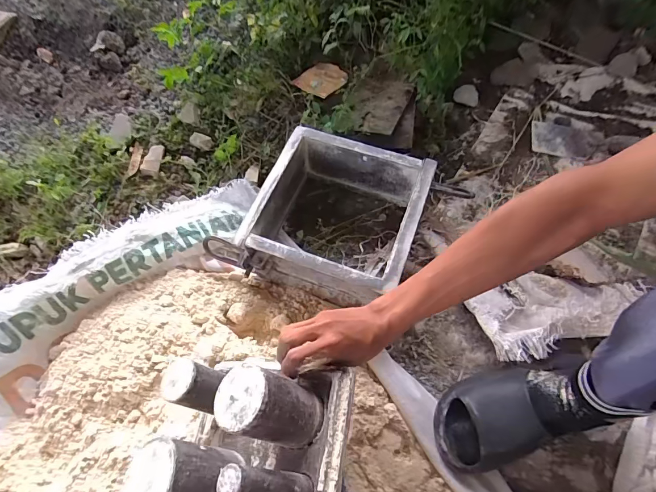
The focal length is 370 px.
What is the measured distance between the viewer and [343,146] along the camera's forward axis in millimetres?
605

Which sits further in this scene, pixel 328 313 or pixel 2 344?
pixel 2 344

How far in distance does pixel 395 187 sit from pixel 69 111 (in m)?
0.709

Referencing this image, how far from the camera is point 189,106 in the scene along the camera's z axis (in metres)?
0.766

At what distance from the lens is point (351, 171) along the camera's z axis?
64.7 centimetres

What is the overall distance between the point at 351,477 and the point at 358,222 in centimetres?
38.9

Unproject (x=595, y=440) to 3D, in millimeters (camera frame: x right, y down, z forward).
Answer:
(363, 264, 506)

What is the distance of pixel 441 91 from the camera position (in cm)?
72.7

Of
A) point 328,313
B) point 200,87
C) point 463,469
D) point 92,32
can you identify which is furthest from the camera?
point 92,32

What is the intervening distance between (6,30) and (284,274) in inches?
36.04

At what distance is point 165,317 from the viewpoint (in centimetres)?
54.4

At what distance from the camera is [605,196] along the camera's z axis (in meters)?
0.308

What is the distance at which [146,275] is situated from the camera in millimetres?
598

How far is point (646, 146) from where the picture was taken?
0.949 feet

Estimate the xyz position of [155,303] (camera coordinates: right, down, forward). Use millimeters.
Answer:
(-262, 87, 563)

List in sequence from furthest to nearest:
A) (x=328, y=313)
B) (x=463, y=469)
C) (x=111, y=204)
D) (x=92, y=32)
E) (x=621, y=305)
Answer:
(x=92, y=32) → (x=111, y=204) → (x=621, y=305) → (x=463, y=469) → (x=328, y=313)

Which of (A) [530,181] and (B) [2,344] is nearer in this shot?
(B) [2,344]

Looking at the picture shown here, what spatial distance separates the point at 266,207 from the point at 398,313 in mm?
272

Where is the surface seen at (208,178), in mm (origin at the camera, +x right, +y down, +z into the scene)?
(-233, -132, 721)

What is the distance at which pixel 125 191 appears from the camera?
689mm

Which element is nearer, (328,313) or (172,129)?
(328,313)

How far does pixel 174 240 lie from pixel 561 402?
0.587 m

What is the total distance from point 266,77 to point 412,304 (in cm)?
54.9
